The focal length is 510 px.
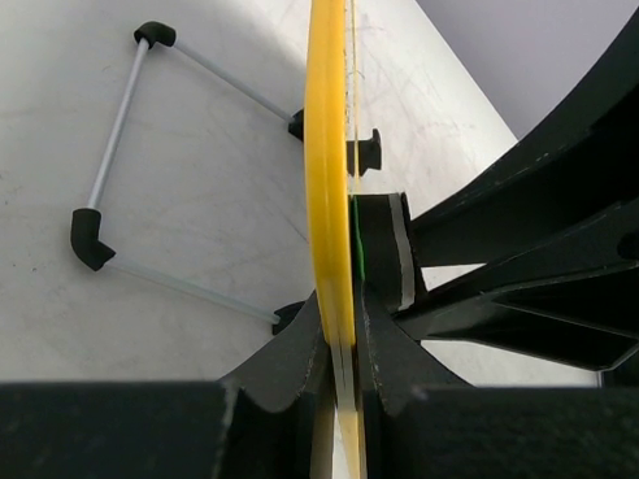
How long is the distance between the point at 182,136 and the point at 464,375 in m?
0.251

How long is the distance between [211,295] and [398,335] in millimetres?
163

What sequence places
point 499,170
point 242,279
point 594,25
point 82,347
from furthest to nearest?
point 594,25 → point 242,279 → point 82,347 → point 499,170

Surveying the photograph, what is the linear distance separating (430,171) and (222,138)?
23.5 centimetres

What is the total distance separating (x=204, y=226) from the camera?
26.4 centimetres

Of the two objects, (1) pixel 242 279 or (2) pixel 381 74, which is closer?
(1) pixel 242 279

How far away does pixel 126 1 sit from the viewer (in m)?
0.295

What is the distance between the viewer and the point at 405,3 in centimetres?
64.2

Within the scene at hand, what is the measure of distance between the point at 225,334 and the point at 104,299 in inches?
2.25

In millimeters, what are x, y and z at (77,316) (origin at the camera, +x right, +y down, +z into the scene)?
(-93, 30, 203)

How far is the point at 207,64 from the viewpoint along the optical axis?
31.8 centimetres

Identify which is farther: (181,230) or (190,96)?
(190,96)

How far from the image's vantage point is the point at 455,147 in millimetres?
545

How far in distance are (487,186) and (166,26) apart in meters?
0.227

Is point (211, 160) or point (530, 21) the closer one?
point (211, 160)

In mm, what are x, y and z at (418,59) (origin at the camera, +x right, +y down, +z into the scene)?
(116, -211, 586)

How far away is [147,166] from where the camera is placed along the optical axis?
0.840 feet

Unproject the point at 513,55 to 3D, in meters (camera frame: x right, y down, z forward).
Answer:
(0.283, -0.269, 0.720)

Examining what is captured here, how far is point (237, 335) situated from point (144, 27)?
7.09 inches

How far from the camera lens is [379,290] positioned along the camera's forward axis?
0.150m

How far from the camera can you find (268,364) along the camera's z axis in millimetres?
87

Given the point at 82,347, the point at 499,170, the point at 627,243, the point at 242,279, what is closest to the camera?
the point at 627,243

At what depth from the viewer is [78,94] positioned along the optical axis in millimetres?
247
